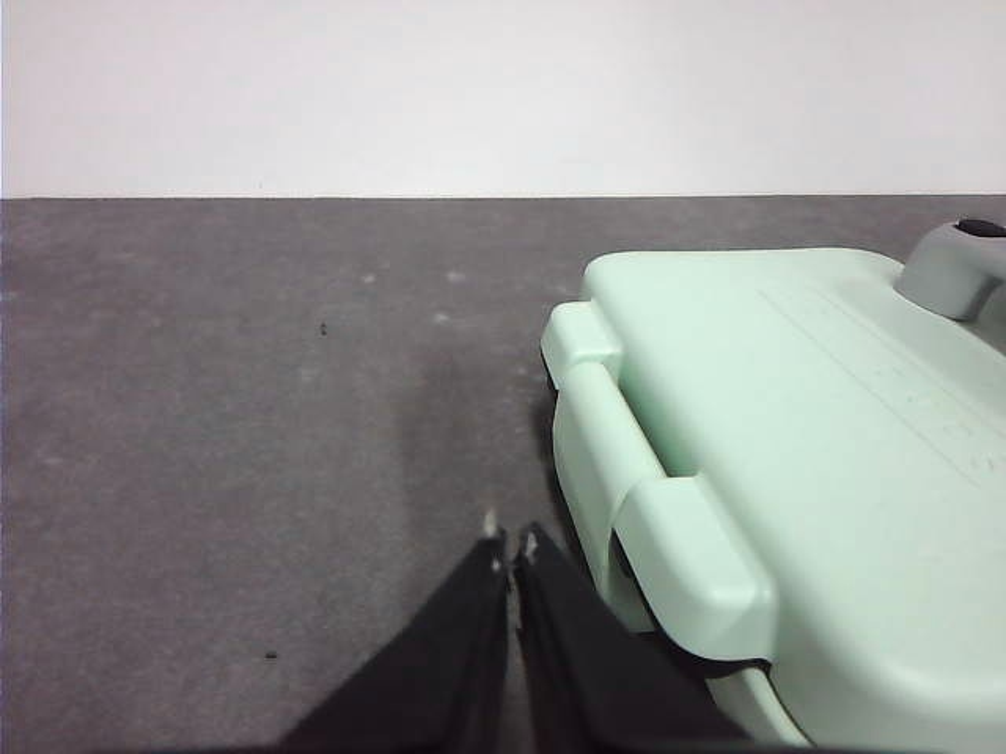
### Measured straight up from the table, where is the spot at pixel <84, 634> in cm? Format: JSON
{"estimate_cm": 0.0}

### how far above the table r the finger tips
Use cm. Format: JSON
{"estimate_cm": 12.2}

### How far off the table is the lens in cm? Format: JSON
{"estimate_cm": 21.3}

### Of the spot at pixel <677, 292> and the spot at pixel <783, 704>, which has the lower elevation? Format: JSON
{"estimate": "spot at pixel <783, 704>"}

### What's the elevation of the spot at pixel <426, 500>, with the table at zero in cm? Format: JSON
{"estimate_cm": 0.0}

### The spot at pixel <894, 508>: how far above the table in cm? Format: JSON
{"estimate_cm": 8.9}

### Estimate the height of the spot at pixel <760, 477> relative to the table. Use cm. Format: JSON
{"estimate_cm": 8.8}

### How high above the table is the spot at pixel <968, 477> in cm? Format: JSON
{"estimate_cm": 8.9}

